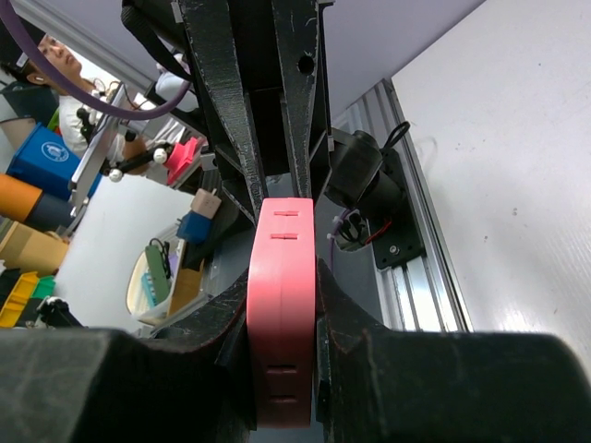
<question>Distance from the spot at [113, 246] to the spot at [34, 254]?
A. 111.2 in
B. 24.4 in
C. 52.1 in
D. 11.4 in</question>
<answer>B. 24.4 in</answer>
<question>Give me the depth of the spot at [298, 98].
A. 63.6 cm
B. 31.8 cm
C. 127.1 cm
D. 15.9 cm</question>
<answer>D. 15.9 cm</answer>
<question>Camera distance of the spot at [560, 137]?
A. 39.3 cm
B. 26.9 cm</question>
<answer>A. 39.3 cm</answer>
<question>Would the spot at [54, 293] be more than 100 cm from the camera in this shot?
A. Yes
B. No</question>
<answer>A. Yes</answer>
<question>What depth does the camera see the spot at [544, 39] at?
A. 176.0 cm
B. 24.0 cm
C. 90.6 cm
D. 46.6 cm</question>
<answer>D. 46.6 cm</answer>
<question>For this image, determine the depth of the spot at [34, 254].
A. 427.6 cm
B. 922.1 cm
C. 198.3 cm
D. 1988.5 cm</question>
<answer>C. 198.3 cm</answer>
